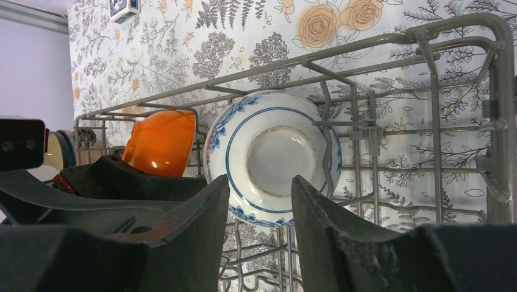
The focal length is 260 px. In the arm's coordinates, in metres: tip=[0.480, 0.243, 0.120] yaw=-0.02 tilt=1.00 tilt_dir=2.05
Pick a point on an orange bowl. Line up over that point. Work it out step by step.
Orange bowl: pixel (158, 146)
Going straight down, the gripper lands at: (287, 175)
Gap right in the image ≈ -0.156 m
Gap up in the image ≈ 0.016 m
Image right, in the arm's axes = (cos(yaw), sin(yaw)) = (cos(-0.02), sin(-0.02)) = (1.000, -0.020)
Image up, in the arm's axes = (-sin(yaw), cos(yaw)) = (0.020, 1.000)
Move = gap right · image right + gap up · image up = -0.156 · (1.000, -0.020) + 0.016 · (0.020, 1.000) = (-0.156, 0.019) m
New position = tip + move = (0.480, 0.243) + (-0.156, 0.019) = (0.324, 0.262) m
Distance to move = √((-0.156)² + 0.019²) = 0.157 m
Already lined up (within 0.02 m)? 0.157 ≥ 0.02, so no
